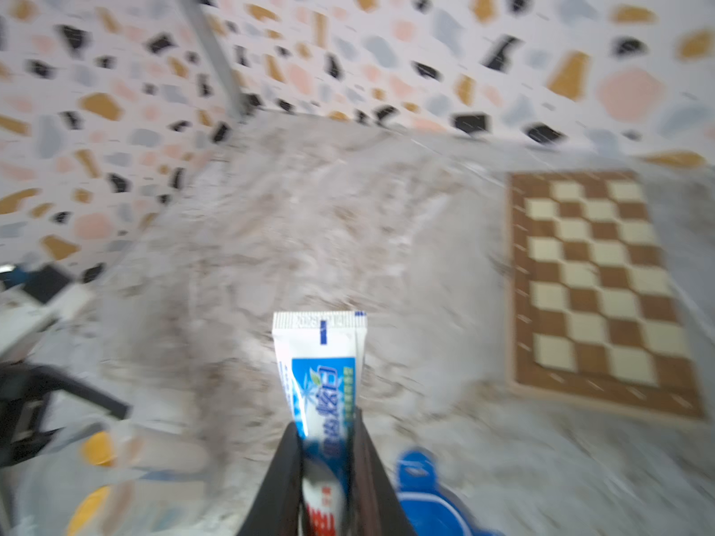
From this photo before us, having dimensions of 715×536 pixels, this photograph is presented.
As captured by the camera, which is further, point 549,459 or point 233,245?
point 233,245

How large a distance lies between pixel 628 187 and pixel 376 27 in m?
0.374

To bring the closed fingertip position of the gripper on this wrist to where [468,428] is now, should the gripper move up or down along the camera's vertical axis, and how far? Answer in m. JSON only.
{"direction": "down", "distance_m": 0.087}

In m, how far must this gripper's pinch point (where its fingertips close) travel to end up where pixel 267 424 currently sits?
0.266

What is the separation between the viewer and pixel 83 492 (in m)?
0.317

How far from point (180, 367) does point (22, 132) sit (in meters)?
0.437

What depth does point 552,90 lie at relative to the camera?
412 millimetres

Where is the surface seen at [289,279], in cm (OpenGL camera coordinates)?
(-9.7, -1.5, -41.4)

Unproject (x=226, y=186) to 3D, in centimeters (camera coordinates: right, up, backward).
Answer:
(-25.3, 14.6, -55.1)

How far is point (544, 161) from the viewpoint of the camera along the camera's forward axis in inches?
16.99

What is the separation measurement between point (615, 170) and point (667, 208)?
0.064m

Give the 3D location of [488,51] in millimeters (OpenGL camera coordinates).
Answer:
(167, 263, -411)

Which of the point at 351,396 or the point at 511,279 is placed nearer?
the point at 351,396

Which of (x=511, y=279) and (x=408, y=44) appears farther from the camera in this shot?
(x=408, y=44)

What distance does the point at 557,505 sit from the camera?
0.254 meters

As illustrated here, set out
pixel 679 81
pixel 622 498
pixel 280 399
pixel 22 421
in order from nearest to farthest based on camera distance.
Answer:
pixel 22 421 < pixel 622 498 < pixel 280 399 < pixel 679 81

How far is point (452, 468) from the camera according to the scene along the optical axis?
0.276 m

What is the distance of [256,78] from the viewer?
0.637m

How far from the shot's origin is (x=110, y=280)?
0.489 meters

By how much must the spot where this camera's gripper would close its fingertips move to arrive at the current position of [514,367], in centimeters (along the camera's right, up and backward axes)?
(14.5, -3.2, -18.7)

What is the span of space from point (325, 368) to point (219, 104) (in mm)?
776

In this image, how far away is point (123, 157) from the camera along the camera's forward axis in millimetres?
540

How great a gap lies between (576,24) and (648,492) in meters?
0.419

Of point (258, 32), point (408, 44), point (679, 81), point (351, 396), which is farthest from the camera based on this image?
point (258, 32)

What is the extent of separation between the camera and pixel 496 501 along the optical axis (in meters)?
0.260

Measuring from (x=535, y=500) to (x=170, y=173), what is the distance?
76.1 cm

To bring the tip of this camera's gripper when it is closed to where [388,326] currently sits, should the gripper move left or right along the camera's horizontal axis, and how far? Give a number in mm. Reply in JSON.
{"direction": "right", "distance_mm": 43}
